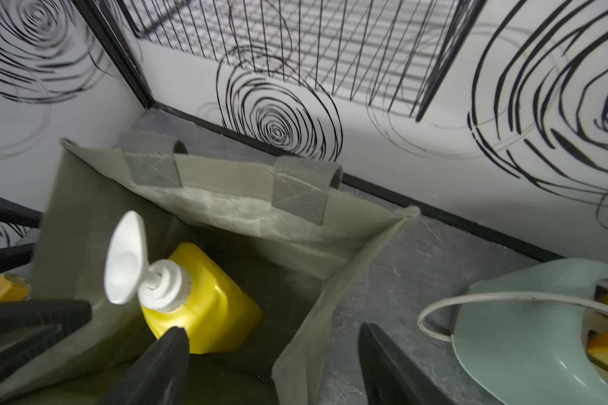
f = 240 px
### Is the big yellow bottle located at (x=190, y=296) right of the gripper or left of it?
left

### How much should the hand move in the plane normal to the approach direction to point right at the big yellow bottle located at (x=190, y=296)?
left: 2.7 inches and down: 2.7 inches

